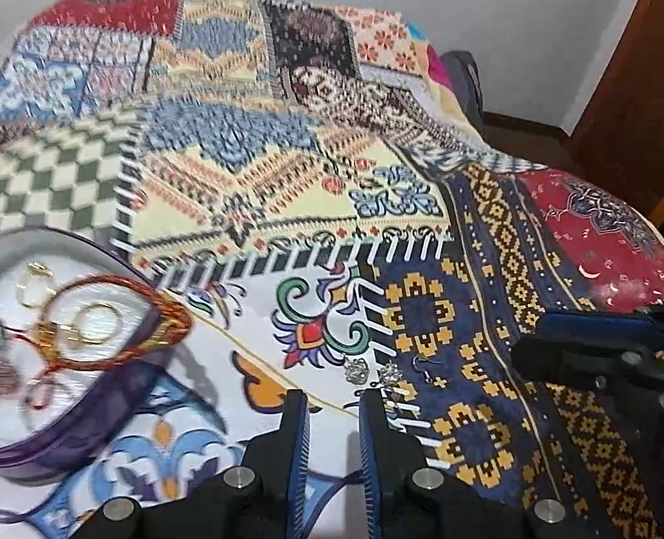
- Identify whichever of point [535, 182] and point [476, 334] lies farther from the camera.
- It would be point [535, 182].
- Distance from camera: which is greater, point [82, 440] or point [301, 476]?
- Point [82, 440], it's more distant.
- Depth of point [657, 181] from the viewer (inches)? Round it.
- I'd estimate 51 inches.
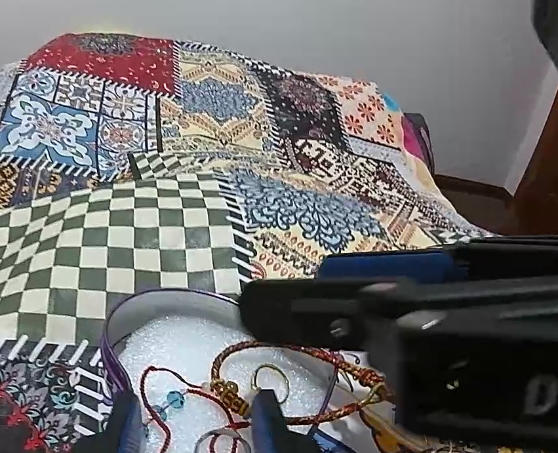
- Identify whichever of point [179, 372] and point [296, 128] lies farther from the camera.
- It would be point [296, 128].
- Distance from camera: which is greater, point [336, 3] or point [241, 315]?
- Point [336, 3], it's more distant.
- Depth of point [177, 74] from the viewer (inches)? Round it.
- I'd estimate 24 inches.
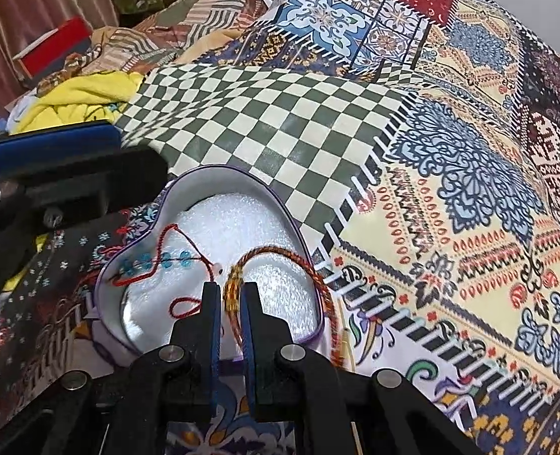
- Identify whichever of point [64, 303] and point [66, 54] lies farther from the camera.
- It would be point [66, 54].
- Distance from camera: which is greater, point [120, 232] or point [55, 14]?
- Point [55, 14], it's more distant.
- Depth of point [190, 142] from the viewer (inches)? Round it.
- I'd estimate 7 inches.
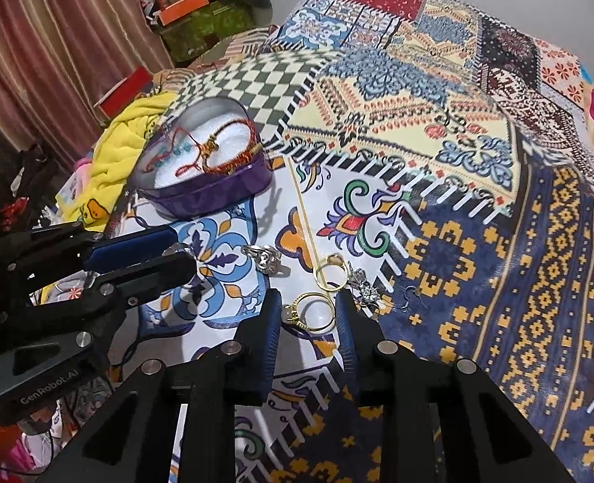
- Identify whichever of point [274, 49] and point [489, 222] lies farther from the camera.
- It would be point [274, 49].
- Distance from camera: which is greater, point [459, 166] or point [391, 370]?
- Point [459, 166], it's more distant.
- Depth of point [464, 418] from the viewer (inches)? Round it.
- I'd estimate 2 inches.
